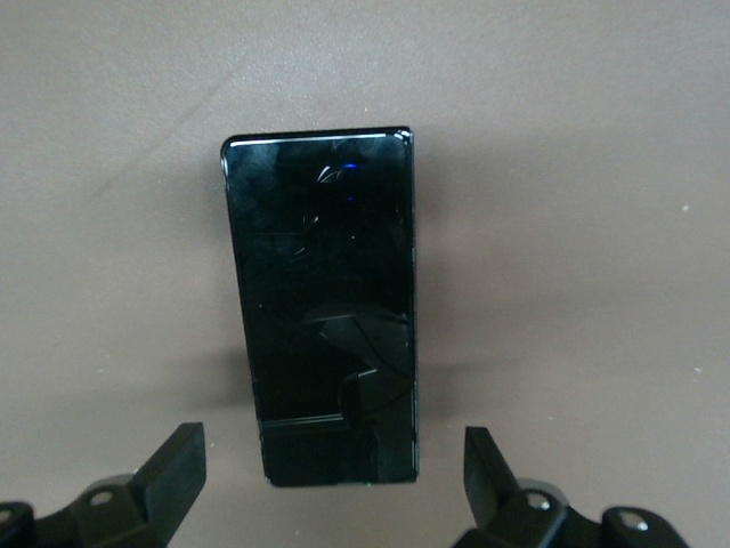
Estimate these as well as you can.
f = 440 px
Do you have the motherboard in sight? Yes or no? no
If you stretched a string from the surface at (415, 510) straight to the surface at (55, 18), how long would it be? 25.9 cm
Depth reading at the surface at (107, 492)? 11.1 cm
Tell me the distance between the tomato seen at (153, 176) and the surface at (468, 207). not visible
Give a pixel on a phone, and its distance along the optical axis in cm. (322, 297), 17.1 cm
